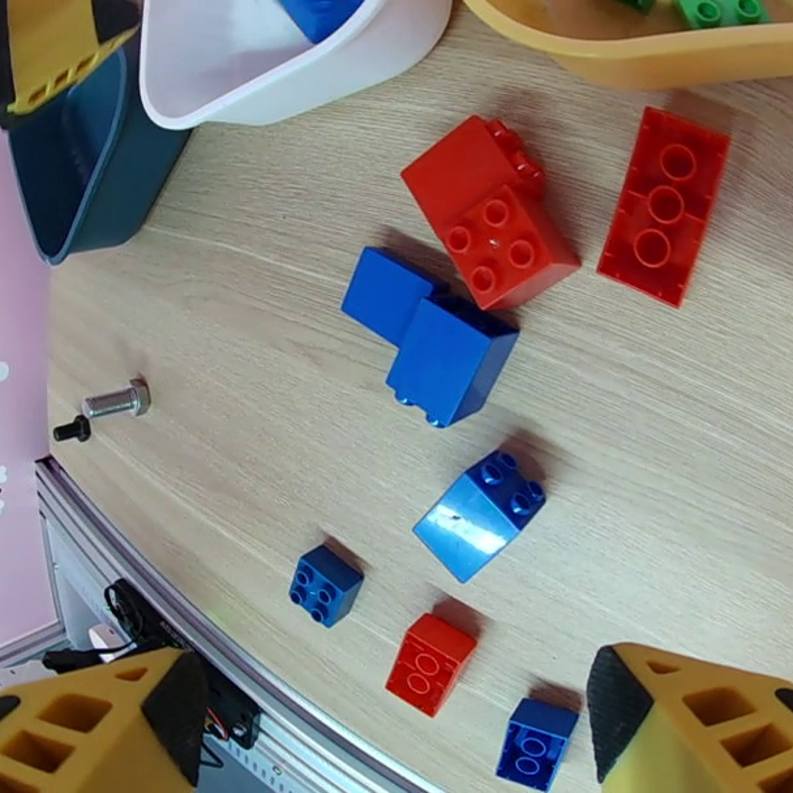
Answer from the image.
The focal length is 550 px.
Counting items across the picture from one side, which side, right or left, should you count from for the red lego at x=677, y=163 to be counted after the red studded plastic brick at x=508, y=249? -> left
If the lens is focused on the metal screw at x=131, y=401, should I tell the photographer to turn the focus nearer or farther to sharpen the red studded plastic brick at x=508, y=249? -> nearer
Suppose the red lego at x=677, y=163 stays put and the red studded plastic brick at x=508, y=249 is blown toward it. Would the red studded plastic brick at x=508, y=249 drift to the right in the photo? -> yes
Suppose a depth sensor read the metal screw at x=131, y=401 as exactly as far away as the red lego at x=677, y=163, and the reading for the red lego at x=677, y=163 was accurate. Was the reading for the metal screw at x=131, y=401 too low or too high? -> too low
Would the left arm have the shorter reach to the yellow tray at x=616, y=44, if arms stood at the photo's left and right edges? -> no
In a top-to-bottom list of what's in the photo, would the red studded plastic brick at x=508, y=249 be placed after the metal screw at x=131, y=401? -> no
